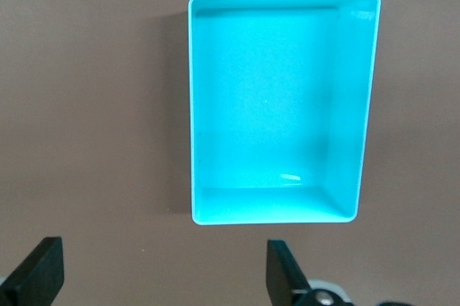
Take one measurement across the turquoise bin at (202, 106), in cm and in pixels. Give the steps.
Actual size ≈ 25.8 cm
Edge pixels: (191, 109), (369, 106)
Size in the image = √((369 − 191)² + (109 − 106)²) = 178 px
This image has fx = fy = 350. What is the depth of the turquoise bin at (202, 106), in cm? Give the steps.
Distance = focal length × actual size / size in the image = 350 × 25.8 / 178 = 50.7 cm
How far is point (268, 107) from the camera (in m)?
0.562
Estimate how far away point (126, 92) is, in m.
0.560
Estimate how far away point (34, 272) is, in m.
0.123
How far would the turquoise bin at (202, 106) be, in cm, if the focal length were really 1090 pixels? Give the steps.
Distance = focal length × actual size / size in the image = 1090 × 25.8 / 178 = 158.0 cm
